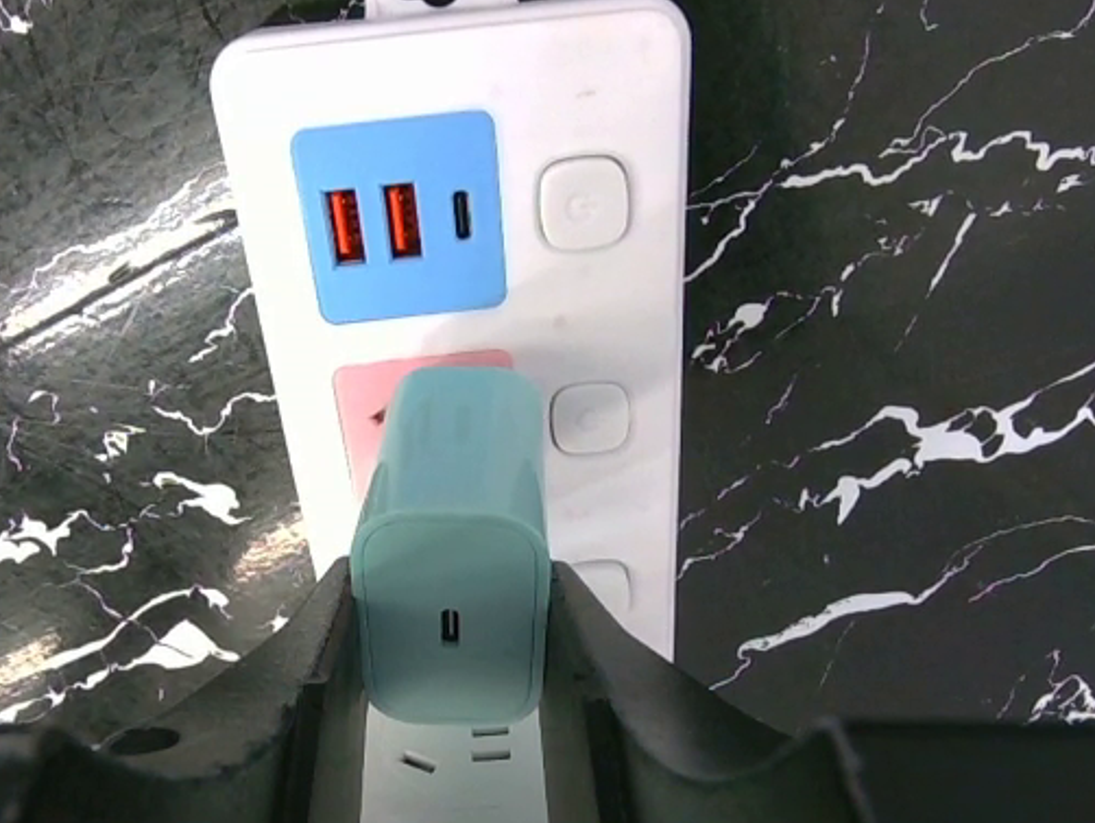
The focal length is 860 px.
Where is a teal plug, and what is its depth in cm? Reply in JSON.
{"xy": [448, 557], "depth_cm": 11.6}
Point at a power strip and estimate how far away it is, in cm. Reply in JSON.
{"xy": [459, 169], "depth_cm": 14.2}
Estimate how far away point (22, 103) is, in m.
0.163
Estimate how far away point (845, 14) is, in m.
0.160
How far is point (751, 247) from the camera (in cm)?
18.1
